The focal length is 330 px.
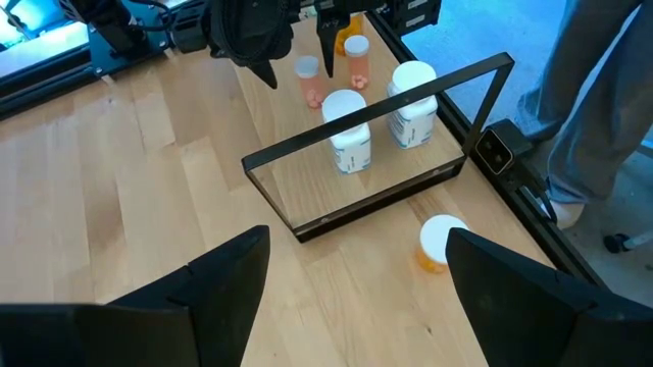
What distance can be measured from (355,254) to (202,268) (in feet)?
0.992

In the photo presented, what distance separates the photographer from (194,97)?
500 mm

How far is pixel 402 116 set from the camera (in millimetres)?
317

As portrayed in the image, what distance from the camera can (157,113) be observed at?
1.628 feet

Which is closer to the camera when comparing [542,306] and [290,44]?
[542,306]

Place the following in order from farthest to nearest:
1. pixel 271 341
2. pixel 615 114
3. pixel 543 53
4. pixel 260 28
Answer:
pixel 543 53 → pixel 615 114 → pixel 271 341 → pixel 260 28

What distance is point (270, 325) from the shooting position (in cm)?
34.5

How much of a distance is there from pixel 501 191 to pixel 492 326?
1.086 ft

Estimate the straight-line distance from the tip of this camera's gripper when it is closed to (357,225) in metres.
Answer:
0.273

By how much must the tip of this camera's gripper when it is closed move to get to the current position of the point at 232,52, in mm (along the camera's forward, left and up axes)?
(128, 80, 116)

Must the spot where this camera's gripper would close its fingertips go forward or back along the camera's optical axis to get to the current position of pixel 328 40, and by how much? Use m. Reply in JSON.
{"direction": "forward", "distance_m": 0.185}

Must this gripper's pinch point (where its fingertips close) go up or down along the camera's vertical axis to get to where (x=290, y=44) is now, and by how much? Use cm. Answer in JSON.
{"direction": "up", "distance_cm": 12.1}

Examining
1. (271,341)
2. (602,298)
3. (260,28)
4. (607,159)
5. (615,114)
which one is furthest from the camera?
(607,159)

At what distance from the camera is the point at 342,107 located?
29.4cm

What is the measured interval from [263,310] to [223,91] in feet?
1.066

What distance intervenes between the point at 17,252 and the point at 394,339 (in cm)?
48.2

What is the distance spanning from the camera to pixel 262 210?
40.4cm

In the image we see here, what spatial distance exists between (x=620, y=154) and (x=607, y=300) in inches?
44.69

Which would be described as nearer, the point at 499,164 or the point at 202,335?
the point at 202,335

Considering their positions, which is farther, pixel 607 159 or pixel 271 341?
pixel 607 159

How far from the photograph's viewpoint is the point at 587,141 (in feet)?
2.996

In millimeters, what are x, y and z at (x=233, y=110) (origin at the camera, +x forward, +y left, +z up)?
(479, 140, 111)

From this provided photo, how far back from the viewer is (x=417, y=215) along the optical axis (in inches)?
14.80

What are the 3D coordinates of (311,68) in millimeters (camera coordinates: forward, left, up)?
(348, 19, 124)

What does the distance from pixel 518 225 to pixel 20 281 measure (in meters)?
0.594

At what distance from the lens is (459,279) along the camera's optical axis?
97 millimetres

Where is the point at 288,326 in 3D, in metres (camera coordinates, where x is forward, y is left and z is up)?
(0.342, 0.043, -0.146)
